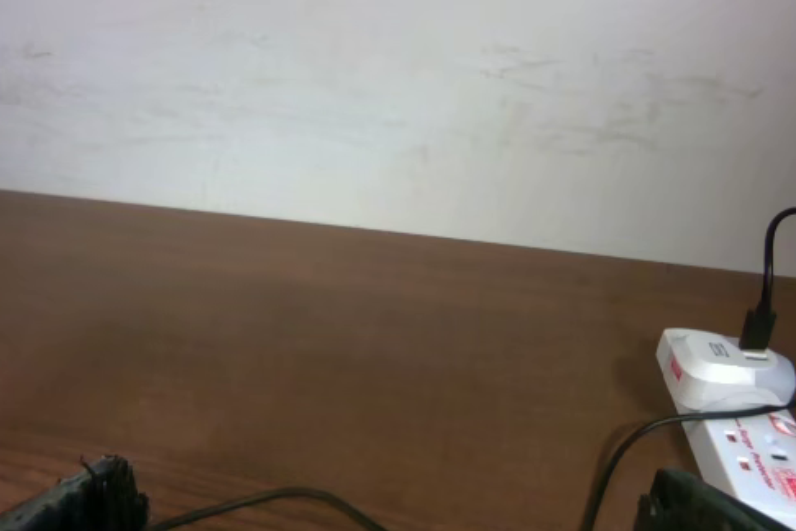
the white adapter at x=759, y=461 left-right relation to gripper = right
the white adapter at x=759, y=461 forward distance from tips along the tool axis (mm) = 163
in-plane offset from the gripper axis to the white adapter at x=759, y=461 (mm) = 206 right, 141 down
